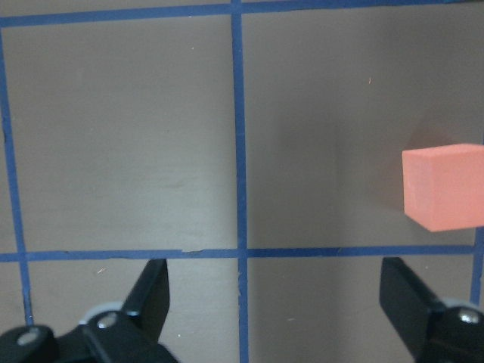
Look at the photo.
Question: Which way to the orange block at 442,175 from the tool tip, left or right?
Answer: right

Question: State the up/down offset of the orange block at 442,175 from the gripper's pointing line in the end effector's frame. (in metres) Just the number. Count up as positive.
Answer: 0.015

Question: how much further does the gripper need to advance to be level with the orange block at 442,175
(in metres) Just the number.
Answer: 0.140

